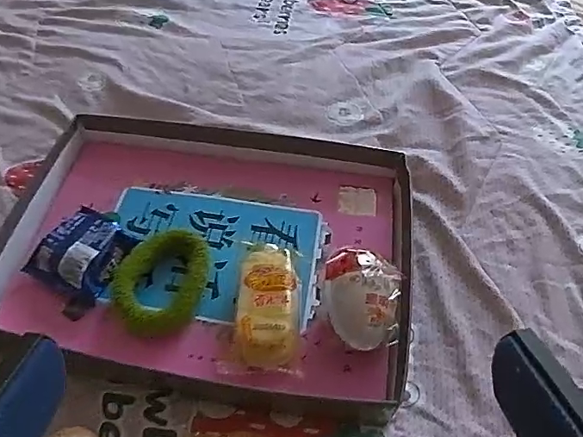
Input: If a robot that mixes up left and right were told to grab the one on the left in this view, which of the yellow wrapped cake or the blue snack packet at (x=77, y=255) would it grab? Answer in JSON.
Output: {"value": "the yellow wrapped cake"}
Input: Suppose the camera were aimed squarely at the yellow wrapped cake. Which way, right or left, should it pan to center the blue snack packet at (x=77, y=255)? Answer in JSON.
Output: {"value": "left"}
